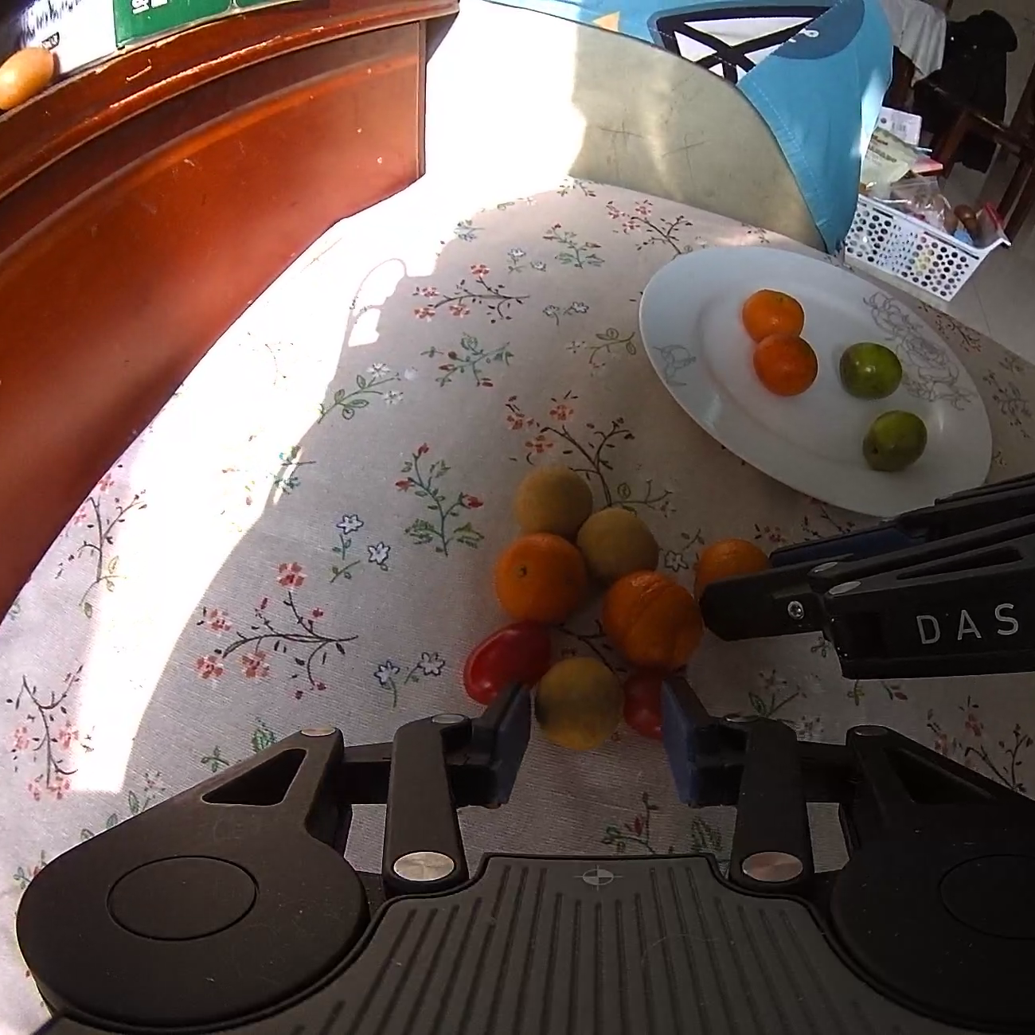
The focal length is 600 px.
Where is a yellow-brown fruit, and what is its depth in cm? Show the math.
Location: (579, 701)
Edges: (576, 750), (582, 657)
Apparent size = √((582 - 576)² + (750 - 657)²) = 93 px
True size ≈ 2.7 cm
Depth = focal length × true size / apparent size = 600 × 2.7 / 93 = 17.4 cm
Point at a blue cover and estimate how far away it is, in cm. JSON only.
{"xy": [805, 104], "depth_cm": 28.2}
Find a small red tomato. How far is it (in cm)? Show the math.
Location: (643, 704)
Edges: (641, 735), (645, 669)
Apparent size = √((645 - 641)² + (735 - 669)²) = 66 px
True size ≈ 2.0 cm
Depth = focal length × true size / apparent size = 600 × 2.0 / 66 = 18.2 cm
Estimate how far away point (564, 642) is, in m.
0.195
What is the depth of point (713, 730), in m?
0.104
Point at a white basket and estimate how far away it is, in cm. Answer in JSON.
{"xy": [917, 247], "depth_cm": 101.0}
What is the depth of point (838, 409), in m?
0.274
